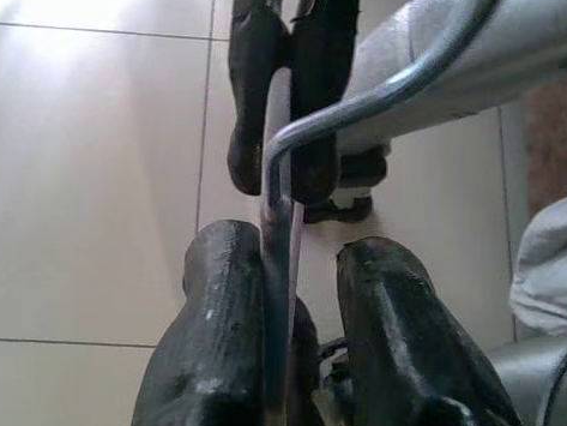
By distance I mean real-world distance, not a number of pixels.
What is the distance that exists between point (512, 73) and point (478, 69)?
0.060 feet

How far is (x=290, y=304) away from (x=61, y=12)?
38.18 inches

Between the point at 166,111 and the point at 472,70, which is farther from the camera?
the point at 166,111

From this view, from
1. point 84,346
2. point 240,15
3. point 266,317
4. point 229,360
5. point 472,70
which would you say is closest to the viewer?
point 229,360

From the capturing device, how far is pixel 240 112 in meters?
0.161

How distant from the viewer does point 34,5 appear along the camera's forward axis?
0.865 m

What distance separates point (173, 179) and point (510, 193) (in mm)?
617

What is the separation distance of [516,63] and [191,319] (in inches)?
10.60

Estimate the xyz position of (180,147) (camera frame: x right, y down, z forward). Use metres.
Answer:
(-0.185, -0.117, 0.850)

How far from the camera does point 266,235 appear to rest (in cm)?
9.1

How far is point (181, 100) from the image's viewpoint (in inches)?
34.04

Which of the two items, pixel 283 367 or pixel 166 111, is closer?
pixel 283 367

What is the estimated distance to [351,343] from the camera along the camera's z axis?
9.1 centimetres

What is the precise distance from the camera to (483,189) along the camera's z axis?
917 millimetres

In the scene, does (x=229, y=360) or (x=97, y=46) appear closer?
(x=229, y=360)

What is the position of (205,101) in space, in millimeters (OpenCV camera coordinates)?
(-143, -201, 863)

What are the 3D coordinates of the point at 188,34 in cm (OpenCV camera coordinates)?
(-17.9, -33.4, 88.7)

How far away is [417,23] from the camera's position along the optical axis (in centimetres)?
31.7

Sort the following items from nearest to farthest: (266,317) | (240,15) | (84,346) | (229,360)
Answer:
(229,360) < (266,317) < (240,15) < (84,346)

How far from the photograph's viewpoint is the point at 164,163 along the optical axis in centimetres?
84.3

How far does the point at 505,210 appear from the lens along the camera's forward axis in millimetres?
913

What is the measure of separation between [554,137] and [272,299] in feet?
3.124

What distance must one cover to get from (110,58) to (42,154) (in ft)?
0.703
